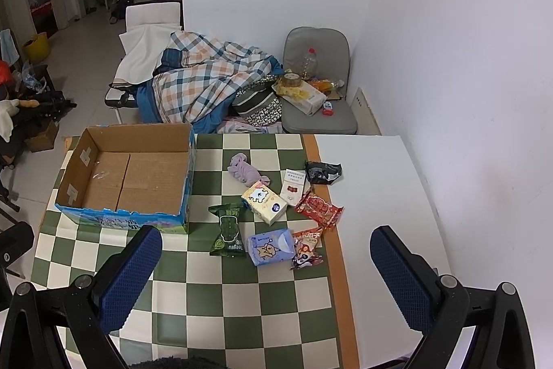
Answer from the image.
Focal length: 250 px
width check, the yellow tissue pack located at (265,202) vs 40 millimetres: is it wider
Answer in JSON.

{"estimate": true}

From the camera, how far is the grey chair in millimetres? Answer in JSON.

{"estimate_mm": 1236}

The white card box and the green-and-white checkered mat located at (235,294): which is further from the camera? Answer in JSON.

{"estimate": "white card box"}

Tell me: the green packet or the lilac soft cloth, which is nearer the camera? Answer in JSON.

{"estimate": "green packet"}

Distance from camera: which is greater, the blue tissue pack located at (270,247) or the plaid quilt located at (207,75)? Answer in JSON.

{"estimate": "plaid quilt"}

